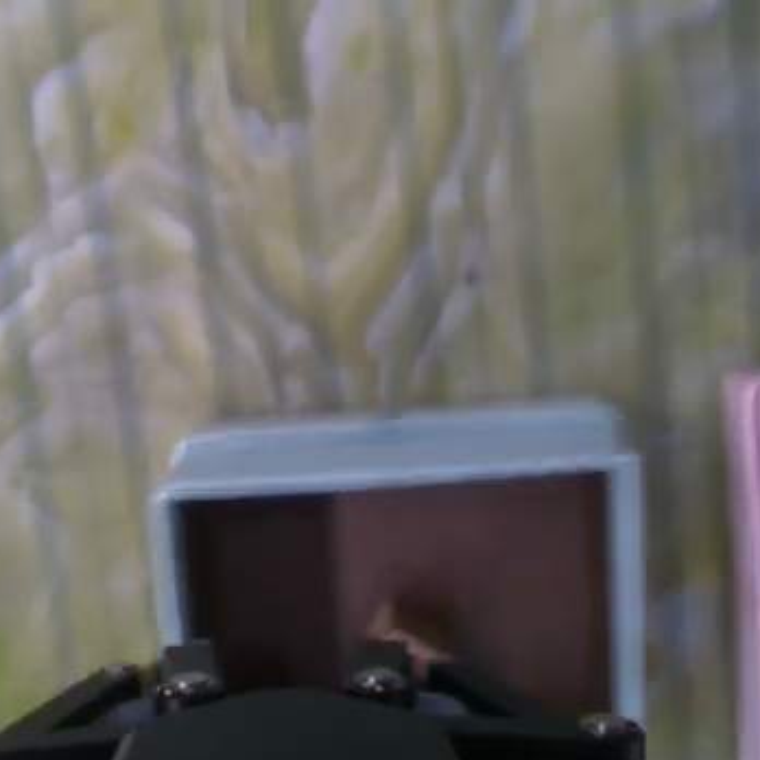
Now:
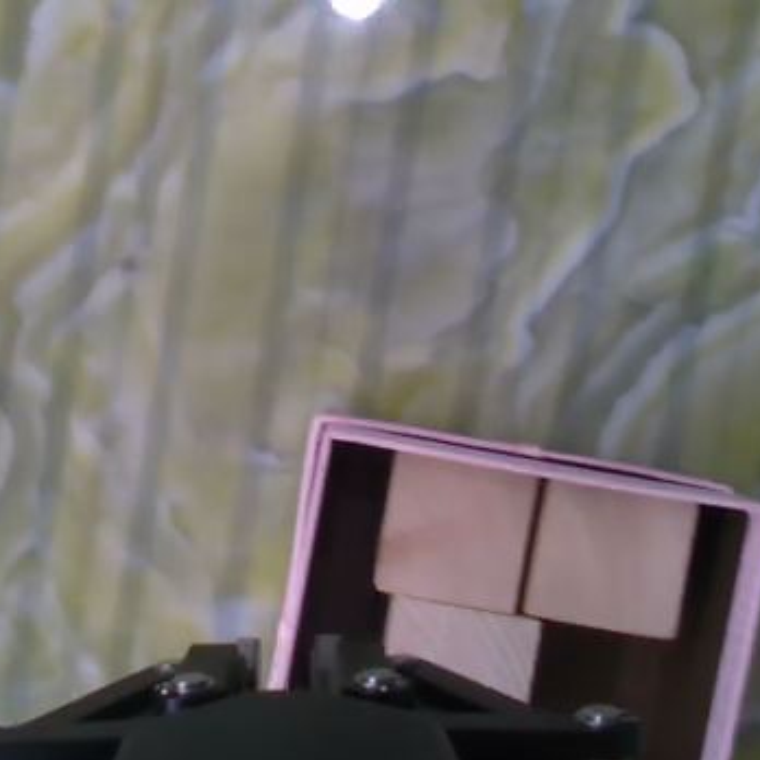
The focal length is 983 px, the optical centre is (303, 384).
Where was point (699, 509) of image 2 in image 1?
out of view
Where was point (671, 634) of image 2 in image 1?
out of view
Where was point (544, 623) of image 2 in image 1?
out of view
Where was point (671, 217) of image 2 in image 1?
out of view
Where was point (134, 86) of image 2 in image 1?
[429, 86]
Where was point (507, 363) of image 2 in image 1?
out of view
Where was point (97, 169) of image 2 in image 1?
[413, 186]
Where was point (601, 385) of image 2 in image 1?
out of view
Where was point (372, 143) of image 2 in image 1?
[706, 67]
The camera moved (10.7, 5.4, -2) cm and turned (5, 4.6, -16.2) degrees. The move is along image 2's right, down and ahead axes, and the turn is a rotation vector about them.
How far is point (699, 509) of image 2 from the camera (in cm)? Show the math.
Match in image 1: out of view, so can't triangulate
Depth ≈ 33.6 cm
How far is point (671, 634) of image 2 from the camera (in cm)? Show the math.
Match in image 1: out of view, so can't triangulate
Depth ≈ 33.0 cm
